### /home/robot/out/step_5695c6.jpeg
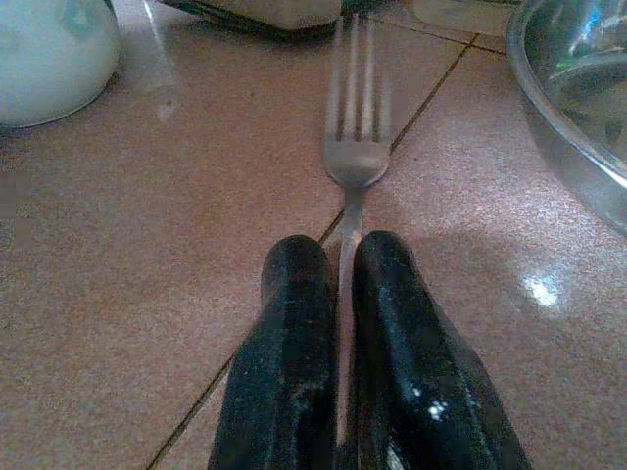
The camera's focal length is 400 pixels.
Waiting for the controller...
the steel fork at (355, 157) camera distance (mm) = 131
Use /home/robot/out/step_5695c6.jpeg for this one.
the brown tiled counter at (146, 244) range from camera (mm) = 119
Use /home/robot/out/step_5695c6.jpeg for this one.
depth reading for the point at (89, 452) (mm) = 88
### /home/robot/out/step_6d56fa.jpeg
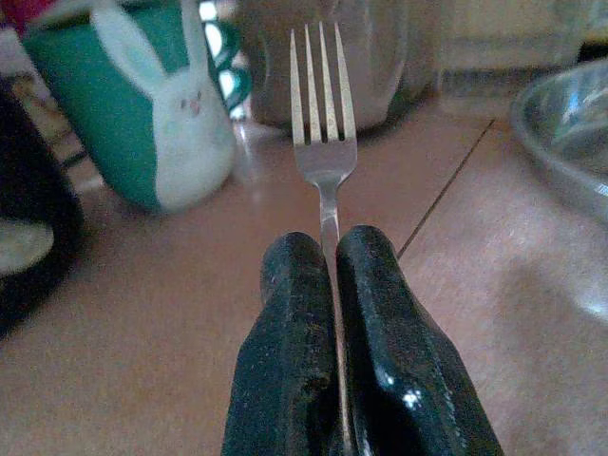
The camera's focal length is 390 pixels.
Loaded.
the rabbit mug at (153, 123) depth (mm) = 173
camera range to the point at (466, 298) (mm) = 136
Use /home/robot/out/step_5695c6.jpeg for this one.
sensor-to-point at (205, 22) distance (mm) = 188
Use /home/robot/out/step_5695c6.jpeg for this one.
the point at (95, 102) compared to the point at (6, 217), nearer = point at (6, 217)
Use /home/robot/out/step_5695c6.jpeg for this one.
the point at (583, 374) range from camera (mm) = 91
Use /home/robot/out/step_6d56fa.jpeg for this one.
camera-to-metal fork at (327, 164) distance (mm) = 129
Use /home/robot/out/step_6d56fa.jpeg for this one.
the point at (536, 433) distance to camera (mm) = 100
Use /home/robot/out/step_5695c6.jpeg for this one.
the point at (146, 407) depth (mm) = 93
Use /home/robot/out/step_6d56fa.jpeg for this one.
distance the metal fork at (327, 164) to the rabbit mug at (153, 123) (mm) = 93
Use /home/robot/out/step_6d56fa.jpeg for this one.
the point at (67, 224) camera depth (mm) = 187
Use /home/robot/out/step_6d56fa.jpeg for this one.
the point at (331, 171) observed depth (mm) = 128
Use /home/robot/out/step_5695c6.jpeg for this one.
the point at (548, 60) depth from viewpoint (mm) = 137
